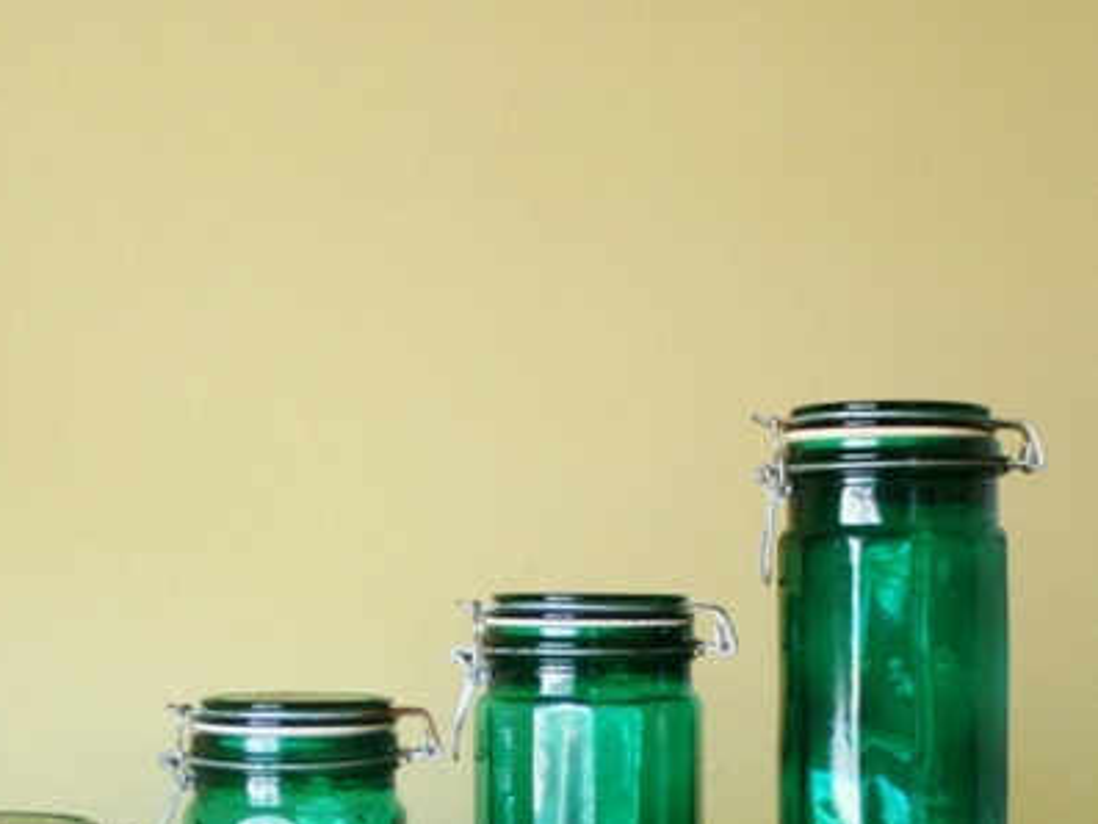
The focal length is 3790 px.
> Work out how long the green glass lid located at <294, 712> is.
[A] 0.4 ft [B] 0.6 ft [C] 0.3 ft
[C] 0.3 ft
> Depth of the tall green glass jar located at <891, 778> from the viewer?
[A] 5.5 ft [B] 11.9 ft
[A] 5.5 ft
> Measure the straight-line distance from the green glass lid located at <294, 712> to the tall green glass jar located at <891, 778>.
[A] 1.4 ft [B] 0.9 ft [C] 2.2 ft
[B] 0.9 ft
